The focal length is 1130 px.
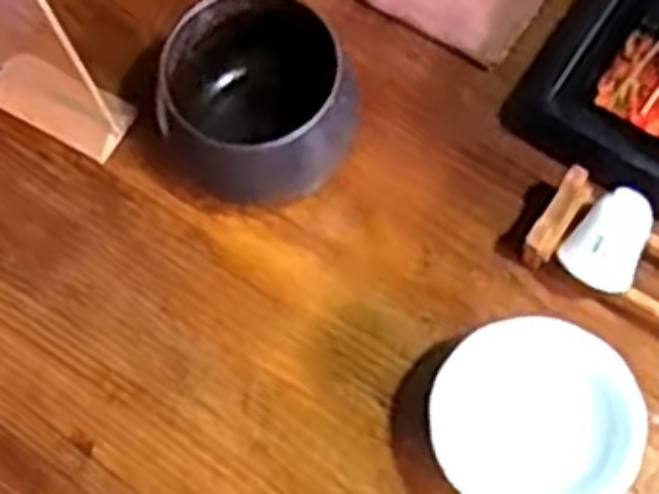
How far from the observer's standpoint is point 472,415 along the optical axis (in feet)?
2.19

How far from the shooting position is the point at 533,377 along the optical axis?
0.67 meters

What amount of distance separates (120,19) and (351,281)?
0.26 m

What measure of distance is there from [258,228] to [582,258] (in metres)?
0.22

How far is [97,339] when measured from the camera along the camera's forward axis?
766 millimetres

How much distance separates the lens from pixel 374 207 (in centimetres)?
78.4

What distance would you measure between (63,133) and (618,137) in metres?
0.38

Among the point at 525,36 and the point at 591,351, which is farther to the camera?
the point at 525,36

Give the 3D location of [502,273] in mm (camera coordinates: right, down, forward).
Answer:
(116, 18, 761)

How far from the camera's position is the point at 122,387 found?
2.479ft

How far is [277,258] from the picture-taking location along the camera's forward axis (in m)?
0.78

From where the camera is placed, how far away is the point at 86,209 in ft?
2.60

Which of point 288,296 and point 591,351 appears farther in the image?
point 288,296

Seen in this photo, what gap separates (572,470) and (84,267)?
13.91 inches

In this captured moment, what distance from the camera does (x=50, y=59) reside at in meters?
0.80

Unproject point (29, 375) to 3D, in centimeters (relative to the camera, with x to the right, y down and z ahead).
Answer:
(-20.1, 8.6, 75.6)

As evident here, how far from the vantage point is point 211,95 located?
2.589 feet

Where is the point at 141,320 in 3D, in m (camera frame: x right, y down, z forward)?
(-0.128, 0.050, 0.770)

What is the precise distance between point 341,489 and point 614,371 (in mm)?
186

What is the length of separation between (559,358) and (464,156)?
178 millimetres
